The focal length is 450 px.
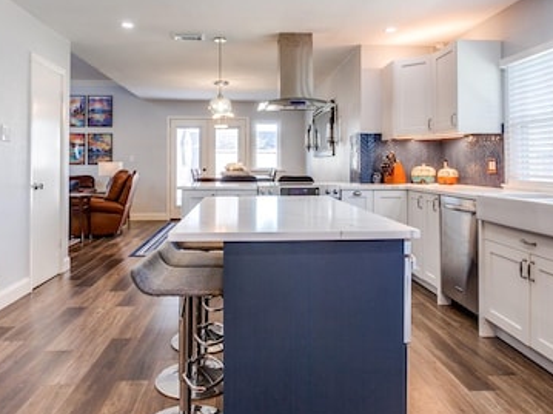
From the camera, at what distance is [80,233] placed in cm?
654

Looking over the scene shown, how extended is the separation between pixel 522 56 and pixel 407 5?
964 millimetres

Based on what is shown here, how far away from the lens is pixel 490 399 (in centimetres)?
220

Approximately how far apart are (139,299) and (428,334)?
221cm

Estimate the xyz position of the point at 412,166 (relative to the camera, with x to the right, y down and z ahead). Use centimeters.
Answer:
(145, -44, 479)

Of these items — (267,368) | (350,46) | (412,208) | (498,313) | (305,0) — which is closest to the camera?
(267,368)

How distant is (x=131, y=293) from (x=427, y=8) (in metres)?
3.44

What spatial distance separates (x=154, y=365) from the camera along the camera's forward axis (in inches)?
101

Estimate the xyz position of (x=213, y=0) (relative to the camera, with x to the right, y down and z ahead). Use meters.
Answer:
(-0.49, -1.61, 3.34)

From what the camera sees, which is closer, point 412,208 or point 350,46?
point 412,208

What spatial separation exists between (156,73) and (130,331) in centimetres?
420

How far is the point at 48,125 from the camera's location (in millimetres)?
4105

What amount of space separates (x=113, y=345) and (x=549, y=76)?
3473 mm

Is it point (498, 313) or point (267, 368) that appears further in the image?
point (498, 313)

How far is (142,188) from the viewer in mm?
8760

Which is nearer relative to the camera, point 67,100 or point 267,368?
point 267,368

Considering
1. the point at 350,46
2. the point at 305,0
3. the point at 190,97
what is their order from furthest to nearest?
the point at 190,97 → the point at 350,46 → the point at 305,0

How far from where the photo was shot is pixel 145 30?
413cm

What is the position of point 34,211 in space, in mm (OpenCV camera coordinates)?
(-2103, 26, 3922)

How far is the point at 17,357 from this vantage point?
2656 mm

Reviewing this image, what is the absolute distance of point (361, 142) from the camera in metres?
4.82

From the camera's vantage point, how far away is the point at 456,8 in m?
3.56

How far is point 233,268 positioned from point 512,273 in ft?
6.06
